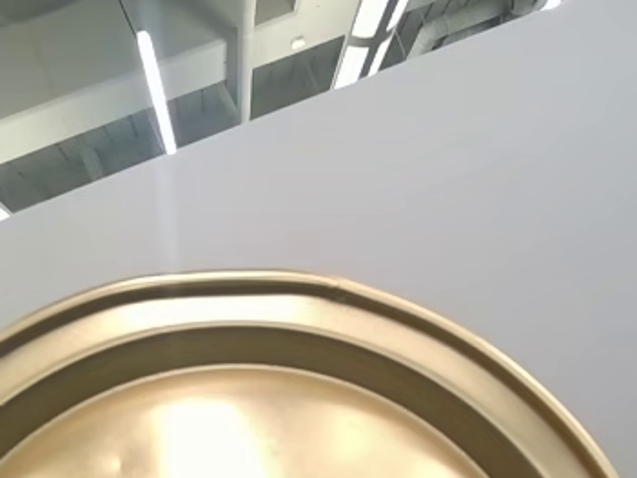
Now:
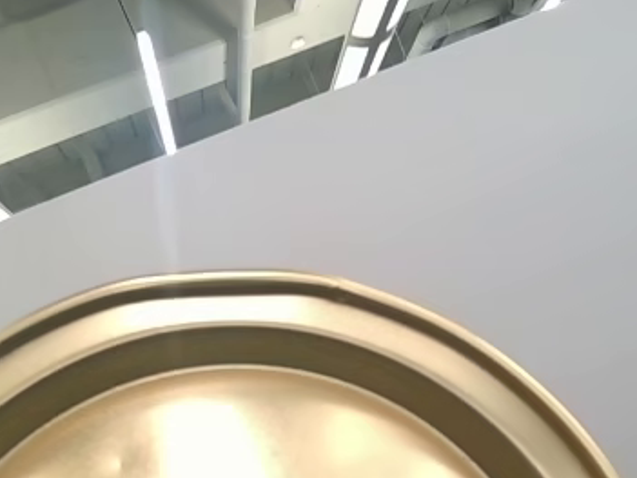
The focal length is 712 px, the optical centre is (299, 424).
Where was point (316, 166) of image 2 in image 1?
[317, 165]
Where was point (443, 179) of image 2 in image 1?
[445, 178]
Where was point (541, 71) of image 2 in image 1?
[543, 70]
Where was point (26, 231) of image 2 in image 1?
[25, 230]
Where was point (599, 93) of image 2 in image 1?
[601, 92]
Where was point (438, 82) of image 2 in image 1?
[439, 81]
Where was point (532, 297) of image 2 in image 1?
[534, 296]
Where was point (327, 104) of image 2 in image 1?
[328, 103]
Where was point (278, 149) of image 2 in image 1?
[279, 148]
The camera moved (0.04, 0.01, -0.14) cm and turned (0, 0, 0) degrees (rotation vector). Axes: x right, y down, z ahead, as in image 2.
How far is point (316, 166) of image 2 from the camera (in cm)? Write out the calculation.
Same point in image 1: (317, 165)
Lens distortion: small
Corrected for the turn = (317, 165) rotated by (0, 0, 0) degrees = (317, 165)
Disparity in x = 317 - 316 = 1 px, too small to triangulate
Depth by eye: about 38.0 cm
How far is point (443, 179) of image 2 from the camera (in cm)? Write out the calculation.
Same point in image 1: (445, 178)
Lens distortion: small
Corrected for the turn = (445, 178) rotated by (0, 0, 0) degrees = (445, 178)
Disparity in x = 445 - 443 = 2 px, too small to triangulate
Depth by eye: about 37.6 cm
